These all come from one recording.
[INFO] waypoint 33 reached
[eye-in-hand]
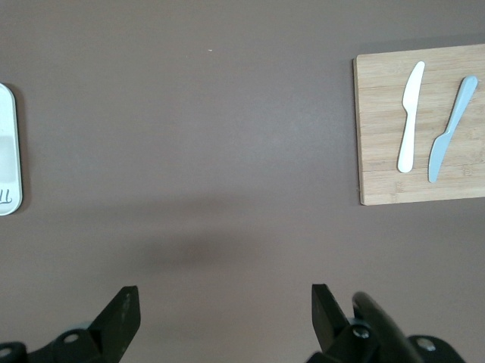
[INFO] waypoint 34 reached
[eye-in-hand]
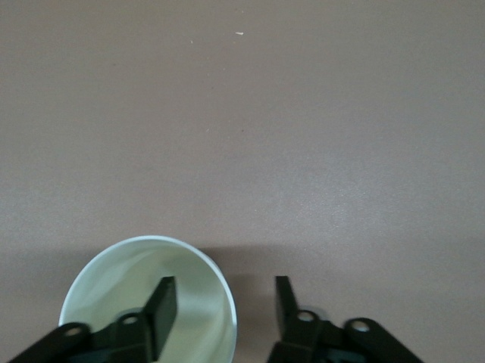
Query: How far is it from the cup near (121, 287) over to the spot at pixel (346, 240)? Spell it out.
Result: Six inches
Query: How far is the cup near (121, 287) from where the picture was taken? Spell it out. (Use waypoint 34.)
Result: Seven inches
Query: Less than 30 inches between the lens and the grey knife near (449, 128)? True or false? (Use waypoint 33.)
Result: True
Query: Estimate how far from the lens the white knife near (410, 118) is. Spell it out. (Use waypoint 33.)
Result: Eighteen inches
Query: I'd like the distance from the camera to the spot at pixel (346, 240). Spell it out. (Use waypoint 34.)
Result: Eight inches
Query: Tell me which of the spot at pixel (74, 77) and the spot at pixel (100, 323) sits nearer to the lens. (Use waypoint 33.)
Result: The spot at pixel (100, 323)
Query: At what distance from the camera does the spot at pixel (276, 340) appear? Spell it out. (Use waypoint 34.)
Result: Eight inches
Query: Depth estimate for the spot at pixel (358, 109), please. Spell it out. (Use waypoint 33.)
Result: Eighteen inches
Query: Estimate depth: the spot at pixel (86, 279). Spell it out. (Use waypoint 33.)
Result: Twenty inches
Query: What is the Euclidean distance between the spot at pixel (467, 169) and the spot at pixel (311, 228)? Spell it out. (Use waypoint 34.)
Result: Five inches
